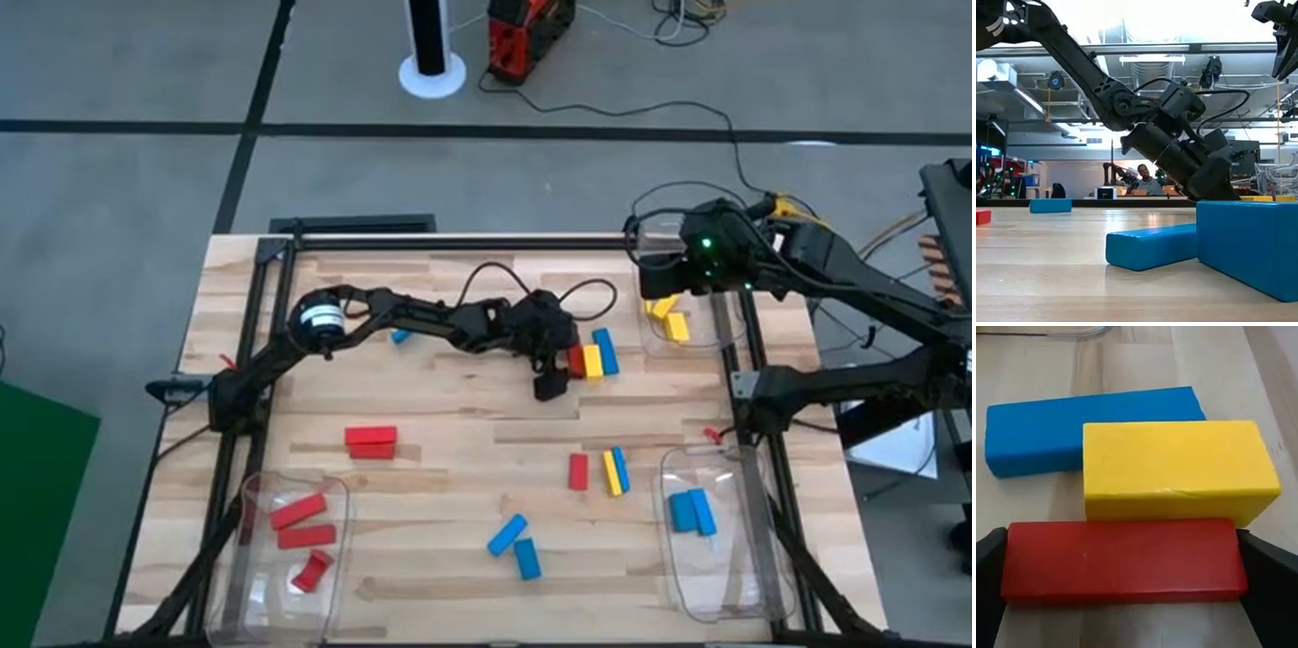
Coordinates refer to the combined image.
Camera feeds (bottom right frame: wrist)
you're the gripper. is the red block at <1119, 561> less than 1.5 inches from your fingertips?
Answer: yes
